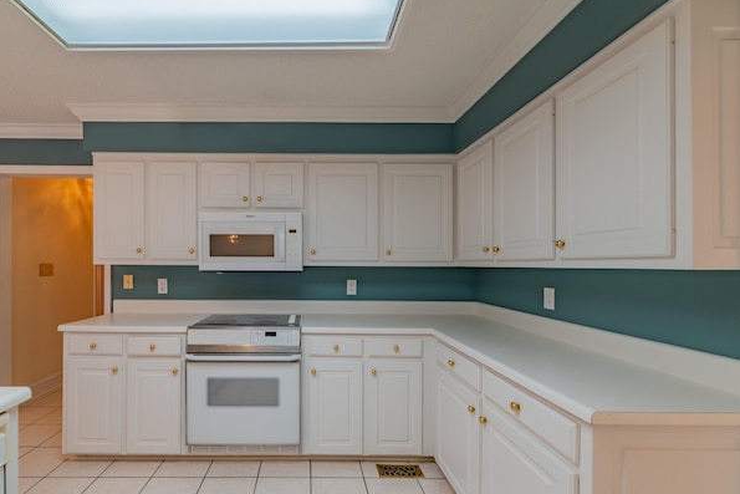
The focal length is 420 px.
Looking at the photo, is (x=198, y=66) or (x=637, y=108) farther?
(x=198, y=66)

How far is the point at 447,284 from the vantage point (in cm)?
325

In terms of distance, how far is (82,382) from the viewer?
8.74ft

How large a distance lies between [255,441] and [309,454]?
13.8 inches

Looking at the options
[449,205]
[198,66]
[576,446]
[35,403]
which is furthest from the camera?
[35,403]

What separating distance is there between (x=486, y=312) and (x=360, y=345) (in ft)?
3.25

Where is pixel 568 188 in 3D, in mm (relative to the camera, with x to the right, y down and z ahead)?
(772, -227, 1596)

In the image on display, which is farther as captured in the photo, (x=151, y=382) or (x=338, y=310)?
(x=338, y=310)

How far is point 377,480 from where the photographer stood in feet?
8.10

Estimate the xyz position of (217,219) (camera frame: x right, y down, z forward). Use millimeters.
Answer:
(-1062, -192, 2900)

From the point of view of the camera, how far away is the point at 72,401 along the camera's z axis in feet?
8.73

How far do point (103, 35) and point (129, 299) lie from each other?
6.30ft

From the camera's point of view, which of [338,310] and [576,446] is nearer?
[576,446]

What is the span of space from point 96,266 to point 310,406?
3.68 m

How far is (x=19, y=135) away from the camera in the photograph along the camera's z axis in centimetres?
351

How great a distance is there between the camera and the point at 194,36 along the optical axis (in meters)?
2.11

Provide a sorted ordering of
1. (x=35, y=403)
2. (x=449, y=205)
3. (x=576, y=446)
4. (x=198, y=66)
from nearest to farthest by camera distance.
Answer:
(x=576, y=446), (x=198, y=66), (x=449, y=205), (x=35, y=403)

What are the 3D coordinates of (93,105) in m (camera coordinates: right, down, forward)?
(-1.97, -1.02, 2.99)

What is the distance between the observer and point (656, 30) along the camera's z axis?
3.84ft

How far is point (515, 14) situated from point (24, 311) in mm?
4683

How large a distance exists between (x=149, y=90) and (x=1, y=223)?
6.94 feet

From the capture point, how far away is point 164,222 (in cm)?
298

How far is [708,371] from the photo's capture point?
1293mm
